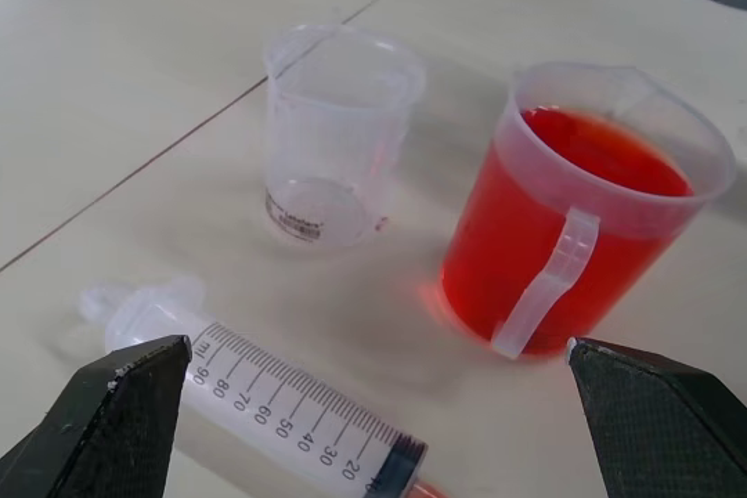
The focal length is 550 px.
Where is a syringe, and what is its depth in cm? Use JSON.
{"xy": [263, 399], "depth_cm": 20.8}
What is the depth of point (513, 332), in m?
0.24
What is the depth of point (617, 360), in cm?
8.4
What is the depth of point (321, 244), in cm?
29.4
